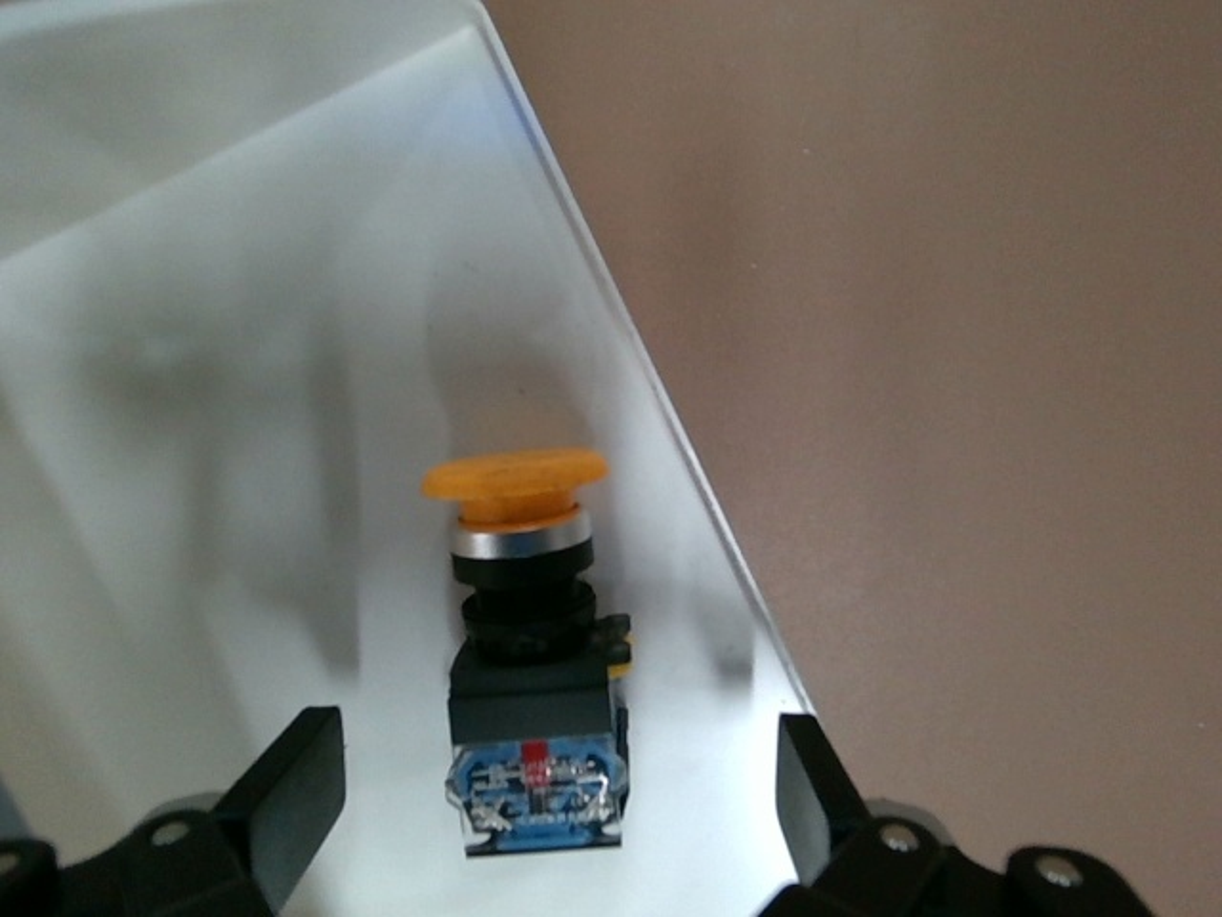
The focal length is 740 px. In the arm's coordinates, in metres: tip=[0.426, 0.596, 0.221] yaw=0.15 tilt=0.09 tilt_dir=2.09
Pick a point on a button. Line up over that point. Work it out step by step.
Button: at (526, 640)
Going straight down, the gripper lands at: (567, 730)
Offset right in the picture ≈ -0.007 m
Offset up in the picture ≈ 0.024 m
Picture right, in the arm's axes = (cos(yaw), sin(yaw)) = (cos(0.15), sin(0.15)) = (0.989, 0.149)
Picture up, in the arm's axes = (-sin(yaw), cos(yaw)) = (-0.149, 0.989)
Move = offset right · picture right + offset up · picture up = -0.007 · (0.989, 0.149) + 0.024 · (-0.149, 0.989) = (-0.010, 0.023) m
Goal = tip + move = (0.426, 0.596) + (-0.010, 0.023) = (0.416, 0.619) m
Distance to move = √((-0.010)² + 0.023²) = 0.025 m
Lined up before the move (within 0.02 m)? 0.025 ≥ 0.02, so no
